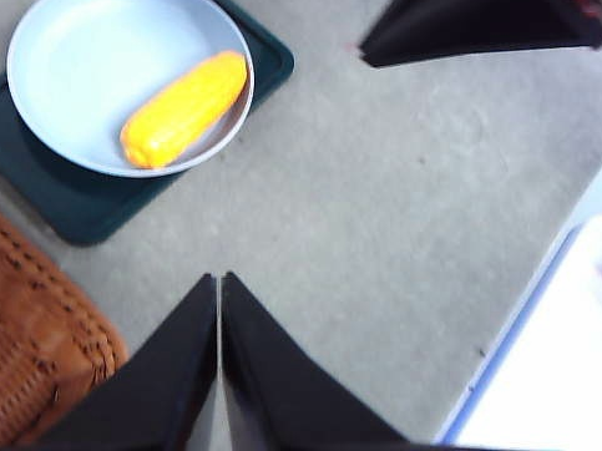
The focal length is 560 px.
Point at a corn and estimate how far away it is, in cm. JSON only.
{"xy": [183, 109], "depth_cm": 45.8}
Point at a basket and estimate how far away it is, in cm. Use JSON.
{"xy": [0, 353], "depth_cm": 37.7}
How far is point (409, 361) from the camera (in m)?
0.43
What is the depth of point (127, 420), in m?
0.07
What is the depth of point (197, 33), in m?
0.54
